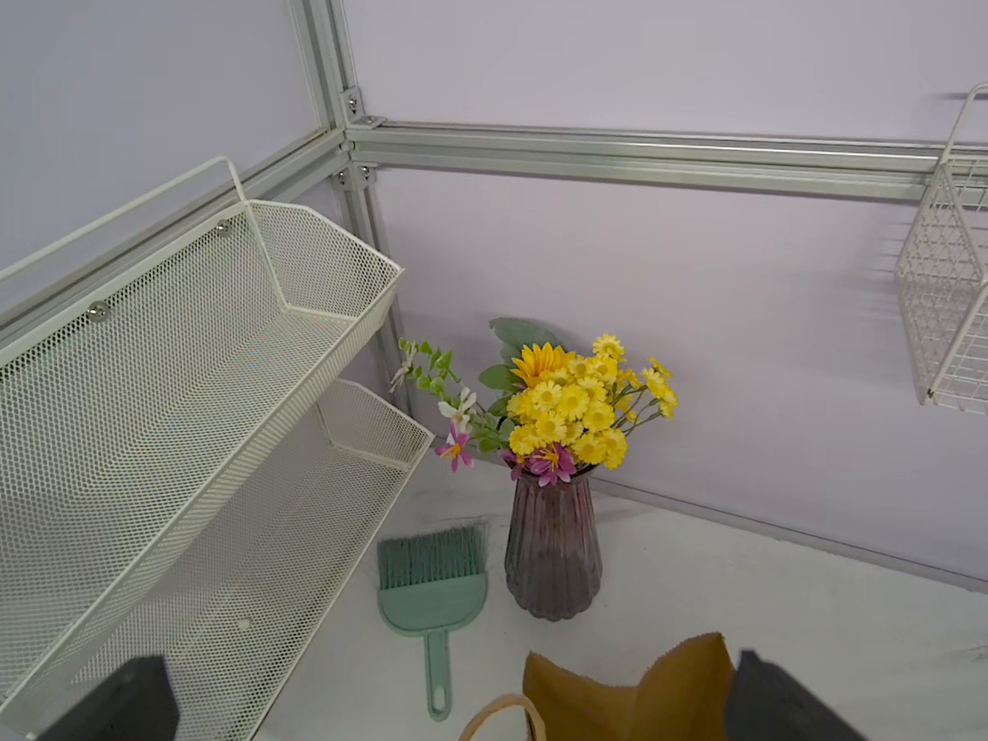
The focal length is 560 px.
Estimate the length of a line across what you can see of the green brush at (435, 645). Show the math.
Actual size ≈ 18.6 cm
Endpoints: (429, 535), (440, 720)
Size in pixels = √((440 - 429)² + (720 - 535)²) = 185 px
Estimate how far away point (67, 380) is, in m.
0.348
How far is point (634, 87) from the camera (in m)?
0.453
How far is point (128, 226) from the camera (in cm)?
39.1
